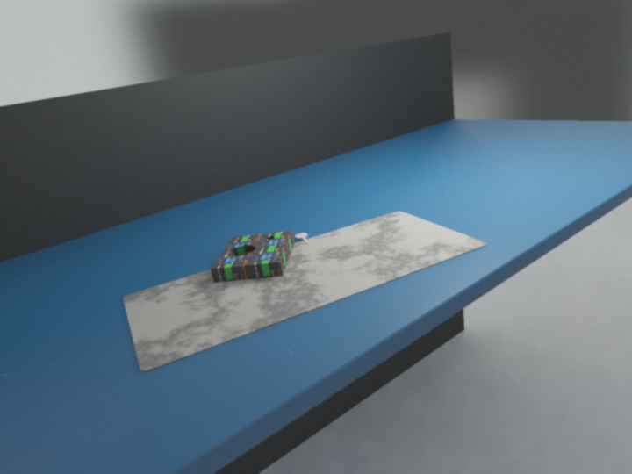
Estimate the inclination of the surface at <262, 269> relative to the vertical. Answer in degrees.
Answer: 0
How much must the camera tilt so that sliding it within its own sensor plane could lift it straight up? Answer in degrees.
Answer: 21
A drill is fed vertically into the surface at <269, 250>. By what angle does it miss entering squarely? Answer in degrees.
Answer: 0
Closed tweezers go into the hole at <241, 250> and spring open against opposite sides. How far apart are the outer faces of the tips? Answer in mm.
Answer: 47
